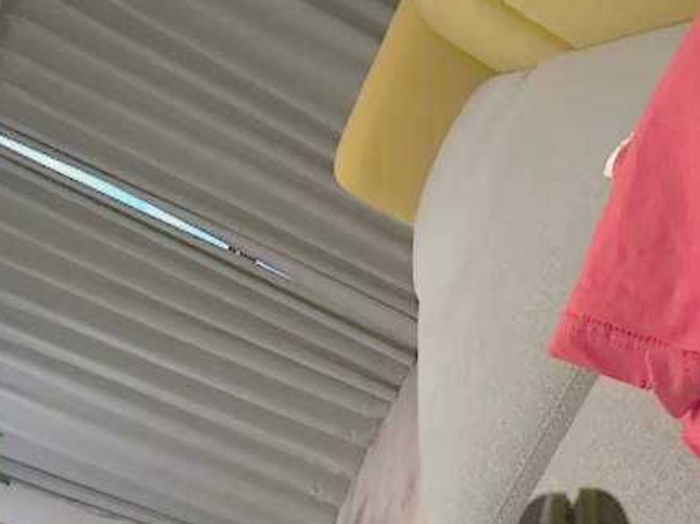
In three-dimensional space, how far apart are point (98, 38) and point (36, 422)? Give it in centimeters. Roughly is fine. about 170 cm
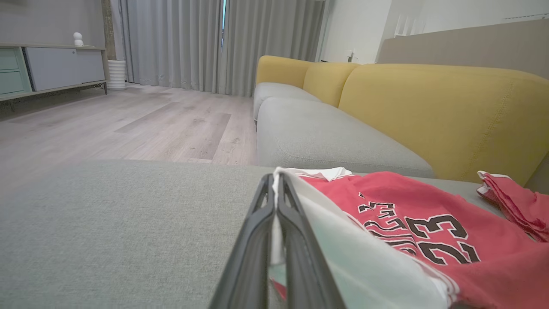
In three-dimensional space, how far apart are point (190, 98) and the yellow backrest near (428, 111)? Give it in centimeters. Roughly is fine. about 267 cm
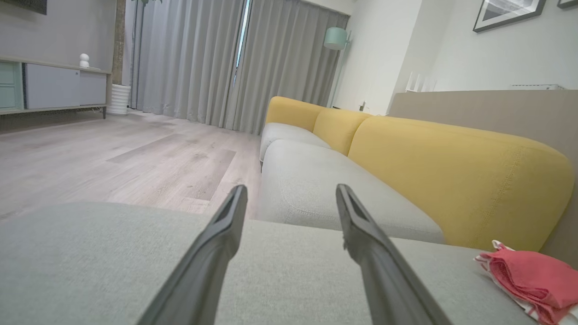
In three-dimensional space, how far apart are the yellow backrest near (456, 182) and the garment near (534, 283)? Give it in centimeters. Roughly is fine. about 48 cm
